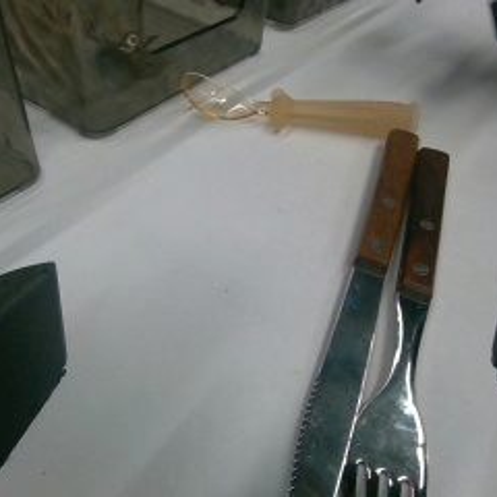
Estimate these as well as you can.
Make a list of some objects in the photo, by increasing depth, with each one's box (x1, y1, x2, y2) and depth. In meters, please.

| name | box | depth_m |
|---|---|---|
| fork with wooden handle | [342, 149, 449, 497] | 0.133 |
| knife with wooden handle | [290, 130, 418, 497] | 0.139 |
| knife with wooden handle | [398, 149, 449, 304] | 0.177 |
| transparent grey plastic bin | [2, 0, 267, 137] | 0.197 |
| beige handled utensil | [180, 72, 418, 139] | 0.258 |

